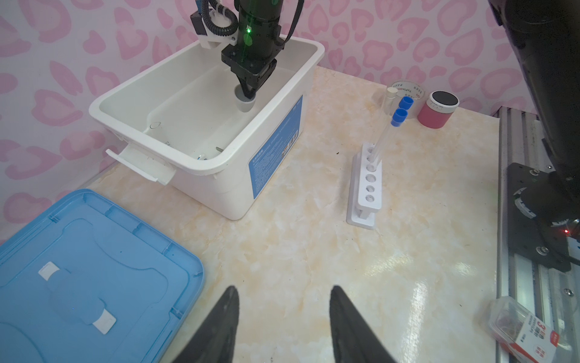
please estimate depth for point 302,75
around 312 millimeters
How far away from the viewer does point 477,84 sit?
around 536 millimeters
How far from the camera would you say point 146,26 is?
around 434 millimeters
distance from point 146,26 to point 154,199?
around 347 millimeters
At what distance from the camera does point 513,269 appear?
around 308 millimeters
